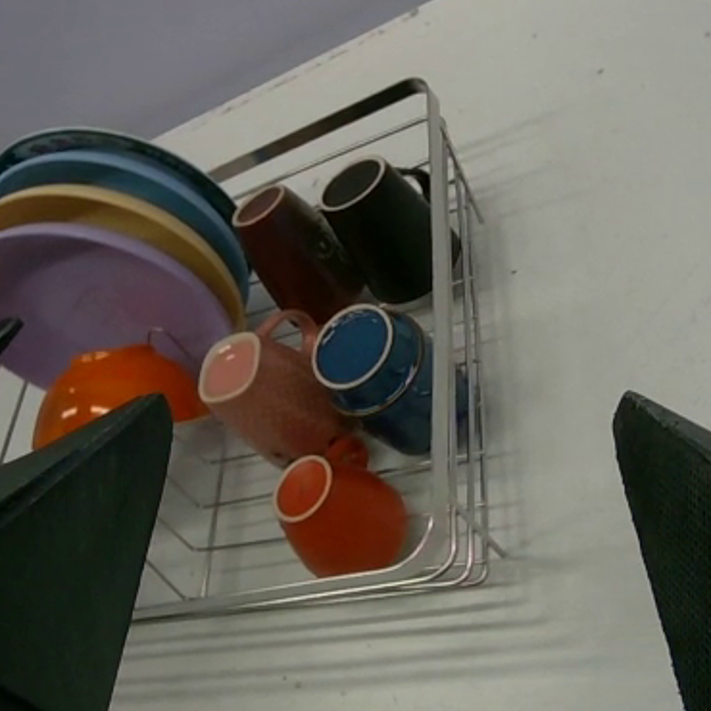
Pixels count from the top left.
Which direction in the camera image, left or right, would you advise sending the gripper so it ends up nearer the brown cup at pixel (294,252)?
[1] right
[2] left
2

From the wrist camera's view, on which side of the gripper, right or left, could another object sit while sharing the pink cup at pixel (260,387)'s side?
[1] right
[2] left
2

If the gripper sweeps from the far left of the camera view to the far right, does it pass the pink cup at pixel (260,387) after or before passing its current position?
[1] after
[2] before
2

